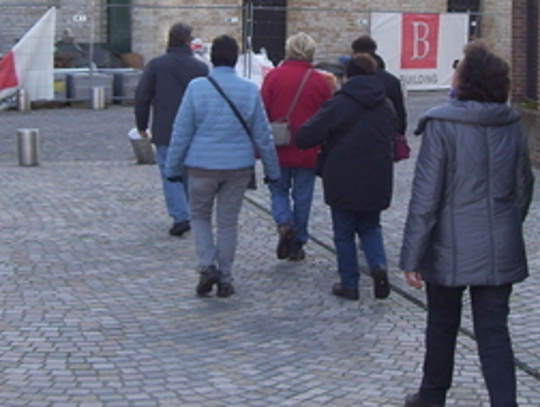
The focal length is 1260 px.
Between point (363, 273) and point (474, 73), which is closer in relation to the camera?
point (474, 73)

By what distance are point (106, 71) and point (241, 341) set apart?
18017 millimetres

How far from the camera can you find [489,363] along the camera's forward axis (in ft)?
17.5

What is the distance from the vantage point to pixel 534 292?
27.6ft

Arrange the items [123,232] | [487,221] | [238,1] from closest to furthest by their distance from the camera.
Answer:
[487,221] → [123,232] → [238,1]

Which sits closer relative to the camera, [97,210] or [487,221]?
[487,221]

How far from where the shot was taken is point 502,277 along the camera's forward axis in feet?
17.4

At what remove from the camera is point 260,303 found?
8.07 metres

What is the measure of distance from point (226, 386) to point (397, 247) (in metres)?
3.74

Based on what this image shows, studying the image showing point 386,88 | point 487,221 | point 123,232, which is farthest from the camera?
point 123,232

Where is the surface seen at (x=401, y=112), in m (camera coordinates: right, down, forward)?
(0.95, -0.65, 9.02)

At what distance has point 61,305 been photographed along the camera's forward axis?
7.97 metres

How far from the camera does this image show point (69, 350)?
692 cm

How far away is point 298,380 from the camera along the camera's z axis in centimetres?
637

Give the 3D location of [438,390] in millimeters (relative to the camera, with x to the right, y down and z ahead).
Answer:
(748, 829, 5665)

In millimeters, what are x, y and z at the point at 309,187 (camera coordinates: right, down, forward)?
(289, -118, 9162)

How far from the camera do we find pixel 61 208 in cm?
1178

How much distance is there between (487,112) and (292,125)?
3521mm

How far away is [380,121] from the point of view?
7810 mm

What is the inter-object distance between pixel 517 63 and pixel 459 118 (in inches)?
442

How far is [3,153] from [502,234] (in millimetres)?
11855

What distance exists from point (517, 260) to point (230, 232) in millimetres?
3087

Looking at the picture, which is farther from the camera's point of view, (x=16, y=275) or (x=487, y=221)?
(x=16, y=275)
